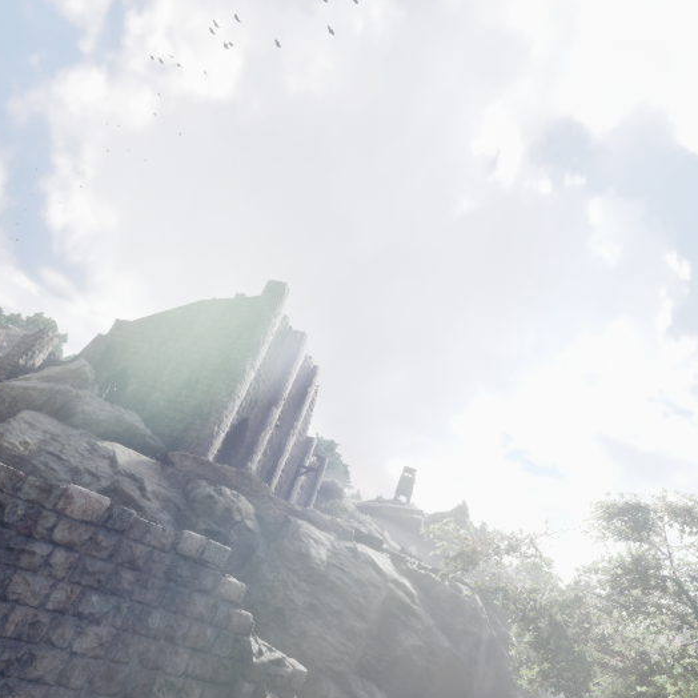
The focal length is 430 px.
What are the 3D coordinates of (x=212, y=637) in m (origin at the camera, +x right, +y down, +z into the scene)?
(-2.51, 5.32, 7.52)

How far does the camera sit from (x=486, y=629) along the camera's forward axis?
55.5 ft

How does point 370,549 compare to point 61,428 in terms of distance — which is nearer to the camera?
point 61,428

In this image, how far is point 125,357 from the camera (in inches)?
1017

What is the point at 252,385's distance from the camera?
2563 centimetres

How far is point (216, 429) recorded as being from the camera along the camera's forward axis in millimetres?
21981

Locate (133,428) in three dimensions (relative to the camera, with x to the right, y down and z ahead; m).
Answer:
(-9.56, 3.60, 18.67)

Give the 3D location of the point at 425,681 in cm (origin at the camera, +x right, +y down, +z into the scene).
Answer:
(284, 1243, 1524)

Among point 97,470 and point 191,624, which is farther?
point 97,470

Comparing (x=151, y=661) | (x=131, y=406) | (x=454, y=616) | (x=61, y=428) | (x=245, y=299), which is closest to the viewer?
(x=151, y=661)

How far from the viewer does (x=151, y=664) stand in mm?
6795

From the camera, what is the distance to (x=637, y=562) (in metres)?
7.55

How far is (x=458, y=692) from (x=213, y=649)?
13.7 metres

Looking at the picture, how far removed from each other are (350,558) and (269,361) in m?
14.0

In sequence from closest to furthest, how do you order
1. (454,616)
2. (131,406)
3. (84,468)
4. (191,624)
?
(191,624)
(84,468)
(454,616)
(131,406)

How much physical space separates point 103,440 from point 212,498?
5.32 m

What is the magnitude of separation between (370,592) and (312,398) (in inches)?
828

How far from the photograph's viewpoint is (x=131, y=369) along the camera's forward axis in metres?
25.3

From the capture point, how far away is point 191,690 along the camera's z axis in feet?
23.3

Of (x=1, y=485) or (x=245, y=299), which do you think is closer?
(x=1, y=485)

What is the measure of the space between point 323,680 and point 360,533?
341 inches

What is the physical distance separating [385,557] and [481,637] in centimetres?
481

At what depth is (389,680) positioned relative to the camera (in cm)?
1454
